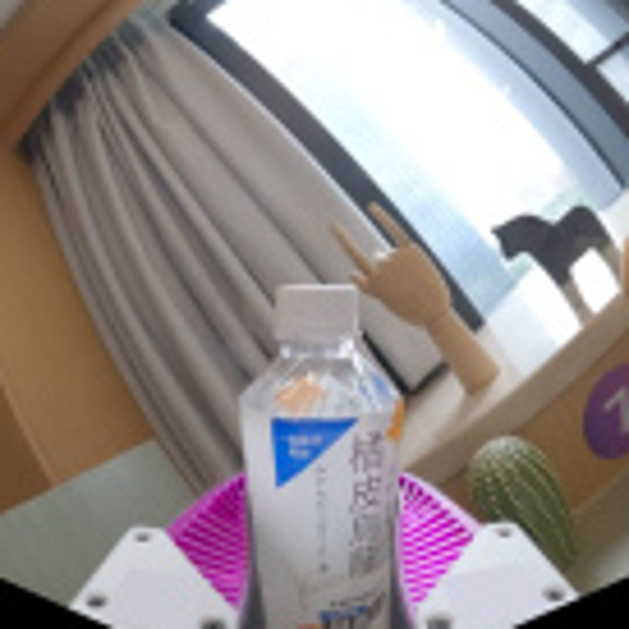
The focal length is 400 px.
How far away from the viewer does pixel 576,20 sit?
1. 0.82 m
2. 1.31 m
1
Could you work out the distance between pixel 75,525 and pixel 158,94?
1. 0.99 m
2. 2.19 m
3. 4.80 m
1
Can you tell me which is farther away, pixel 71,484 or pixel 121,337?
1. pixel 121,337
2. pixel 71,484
1
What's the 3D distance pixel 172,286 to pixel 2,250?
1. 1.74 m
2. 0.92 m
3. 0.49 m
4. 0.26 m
3
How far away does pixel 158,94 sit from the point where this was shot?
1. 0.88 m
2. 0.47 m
1
